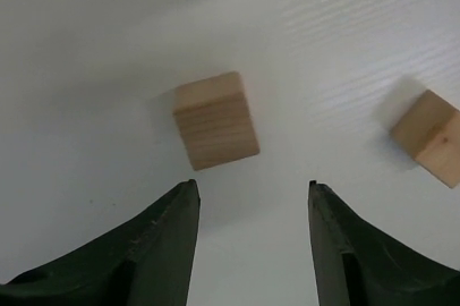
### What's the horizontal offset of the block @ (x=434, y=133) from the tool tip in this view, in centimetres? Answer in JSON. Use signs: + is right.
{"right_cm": 8.1}

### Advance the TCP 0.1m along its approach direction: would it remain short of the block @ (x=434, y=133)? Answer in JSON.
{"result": false}

